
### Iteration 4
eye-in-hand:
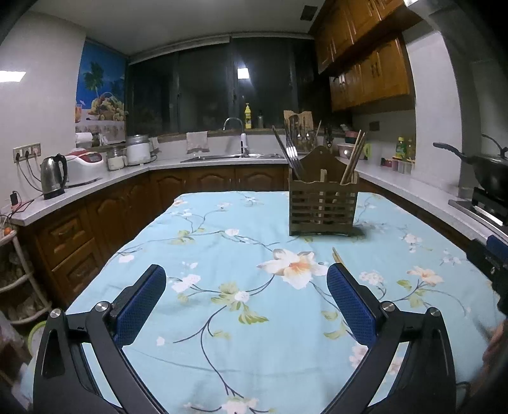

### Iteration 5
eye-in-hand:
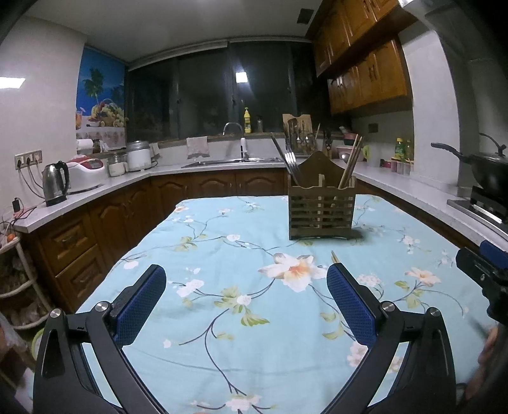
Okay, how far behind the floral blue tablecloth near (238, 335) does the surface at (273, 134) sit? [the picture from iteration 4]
That's about 162.4 cm.
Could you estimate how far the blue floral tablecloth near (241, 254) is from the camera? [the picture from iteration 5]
I'd estimate 36.6 cm.
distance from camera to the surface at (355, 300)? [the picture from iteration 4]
Depth: 7.2 cm.
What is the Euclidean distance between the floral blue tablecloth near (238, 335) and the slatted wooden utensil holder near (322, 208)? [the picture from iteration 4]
Best guess: 29.0 cm.
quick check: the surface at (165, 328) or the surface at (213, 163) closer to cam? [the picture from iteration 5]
It's the surface at (165, 328).
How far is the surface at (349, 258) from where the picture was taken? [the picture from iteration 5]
It's 32.2 cm away.
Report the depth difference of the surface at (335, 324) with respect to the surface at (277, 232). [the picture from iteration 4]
That's about -23.8 cm.
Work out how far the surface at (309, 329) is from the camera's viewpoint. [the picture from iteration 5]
Maybe 19.2 cm.
